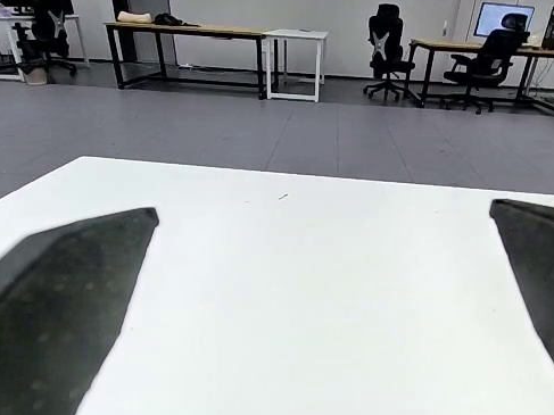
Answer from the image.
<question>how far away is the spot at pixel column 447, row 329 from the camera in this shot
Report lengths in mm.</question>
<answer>288</answer>
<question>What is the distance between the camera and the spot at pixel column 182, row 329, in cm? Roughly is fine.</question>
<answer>29</answer>
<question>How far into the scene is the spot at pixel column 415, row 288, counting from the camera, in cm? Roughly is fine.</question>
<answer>33</answer>
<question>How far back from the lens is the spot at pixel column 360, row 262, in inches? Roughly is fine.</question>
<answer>14</answer>
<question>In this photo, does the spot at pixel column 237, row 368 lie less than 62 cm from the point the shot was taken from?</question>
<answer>yes</answer>
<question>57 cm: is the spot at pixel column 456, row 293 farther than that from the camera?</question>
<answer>no</answer>
